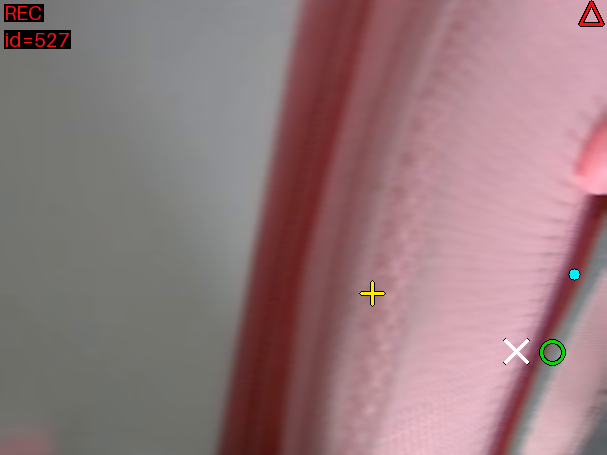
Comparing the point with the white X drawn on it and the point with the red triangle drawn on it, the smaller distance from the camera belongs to the point with the red triangle drawn on it.
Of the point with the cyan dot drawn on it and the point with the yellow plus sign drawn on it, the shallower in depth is the point with the yellow plus sign drawn on it.
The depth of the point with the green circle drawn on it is 5 in.
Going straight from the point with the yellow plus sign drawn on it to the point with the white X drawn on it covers 3 in.
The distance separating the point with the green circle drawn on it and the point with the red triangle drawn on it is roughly 3 in.
